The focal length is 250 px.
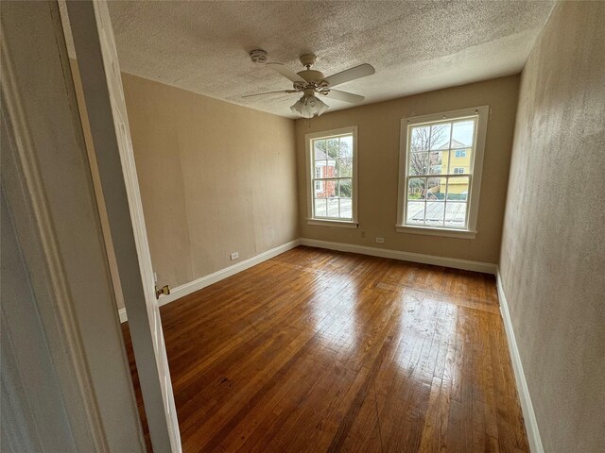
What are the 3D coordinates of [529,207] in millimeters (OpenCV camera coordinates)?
(1718, -146, 1917)

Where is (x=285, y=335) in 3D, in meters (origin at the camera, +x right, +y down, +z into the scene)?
(-0.15, 0.99, 2.29)

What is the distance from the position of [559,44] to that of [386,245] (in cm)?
311

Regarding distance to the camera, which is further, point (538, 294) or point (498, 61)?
point (498, 61)

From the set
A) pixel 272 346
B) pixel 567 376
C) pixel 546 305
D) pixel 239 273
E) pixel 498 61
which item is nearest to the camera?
pixel 567 376

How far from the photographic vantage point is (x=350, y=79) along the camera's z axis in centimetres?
215

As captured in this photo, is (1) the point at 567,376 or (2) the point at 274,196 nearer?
(1) the point at 567,376

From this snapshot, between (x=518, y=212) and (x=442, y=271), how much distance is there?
59.5 inches

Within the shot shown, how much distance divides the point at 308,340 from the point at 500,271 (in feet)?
8.27

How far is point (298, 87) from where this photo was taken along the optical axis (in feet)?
7.69

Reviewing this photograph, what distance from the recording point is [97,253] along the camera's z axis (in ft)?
1.64

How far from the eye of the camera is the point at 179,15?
1.68m

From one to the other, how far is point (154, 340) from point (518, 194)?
304 centimetres

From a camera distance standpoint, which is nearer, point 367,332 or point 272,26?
point 272,26

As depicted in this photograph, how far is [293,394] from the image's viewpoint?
1684 mm

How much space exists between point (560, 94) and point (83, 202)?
86.5 inches

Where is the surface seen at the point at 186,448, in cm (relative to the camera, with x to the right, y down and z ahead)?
(-62, 119, 136)

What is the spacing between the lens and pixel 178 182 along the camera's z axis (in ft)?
9.95

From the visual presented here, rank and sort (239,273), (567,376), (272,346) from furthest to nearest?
1. (239,273)
2. (272,346)
3. (567,376)

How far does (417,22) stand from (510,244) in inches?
86.8

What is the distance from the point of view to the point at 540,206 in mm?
1652

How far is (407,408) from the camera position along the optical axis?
61.5 inches

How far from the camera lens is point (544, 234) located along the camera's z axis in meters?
1.52
